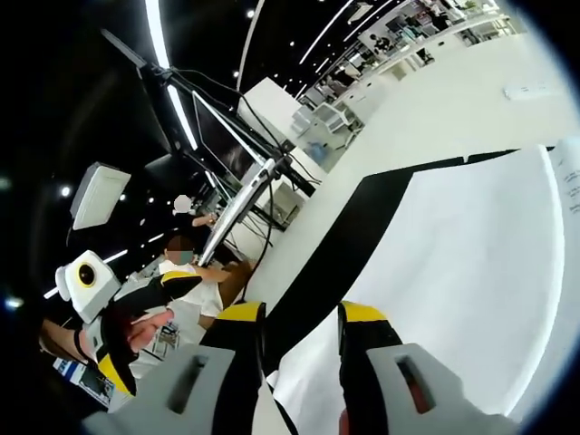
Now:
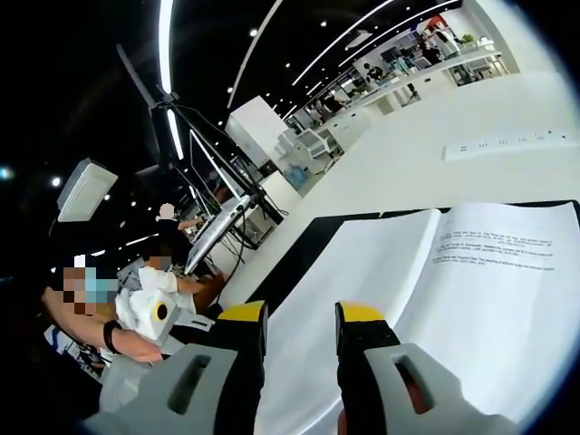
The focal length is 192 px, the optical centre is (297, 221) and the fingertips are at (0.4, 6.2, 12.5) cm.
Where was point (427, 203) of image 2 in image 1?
[512, 144]
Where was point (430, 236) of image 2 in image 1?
[553, 178]
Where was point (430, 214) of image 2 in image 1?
[540, 151]
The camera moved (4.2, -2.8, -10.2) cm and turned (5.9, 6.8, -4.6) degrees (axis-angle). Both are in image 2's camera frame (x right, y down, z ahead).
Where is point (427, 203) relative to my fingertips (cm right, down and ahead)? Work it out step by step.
In image 1: (512, 144)
Lens distortion: too large to triangulate
Estimated depth ≈ 21.4 cm
Right of the camera ≈ 17.4 cm
Down from the camera ≈ -2.4 cm
From the fingertips = (right, down, depth) - fingertips = (17.4, -2.4, 21.4) - (0.4, 6.2, 12.5) = (17.0, -8.6, 8.9) cm
Would closing now pinch that exact spot? no
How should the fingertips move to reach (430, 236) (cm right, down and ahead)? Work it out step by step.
In image 1: (553, 178)
Lens distortion: too large to triangulate
Estimated depth ≈ 16.2 cm
Right of the camera ≈ 13.7 cm
Down from the camera ≈ 1.6 cm
From the fingertips = (right, down, depth) - fingertips = (13.7, 1.6, 16.2) - (0.4, 6.2, 12.5) = (13.3, -4.6, 3.7) cm
Would closing now pinch that exact spot? no
